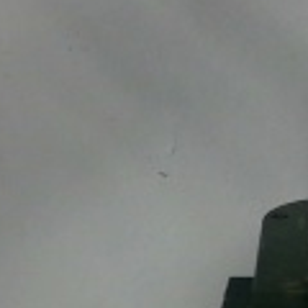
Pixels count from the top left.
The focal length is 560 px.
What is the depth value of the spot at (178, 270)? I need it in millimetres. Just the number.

123

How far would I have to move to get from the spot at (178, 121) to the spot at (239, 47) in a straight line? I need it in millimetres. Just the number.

27

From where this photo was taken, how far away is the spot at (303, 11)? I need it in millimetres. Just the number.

150

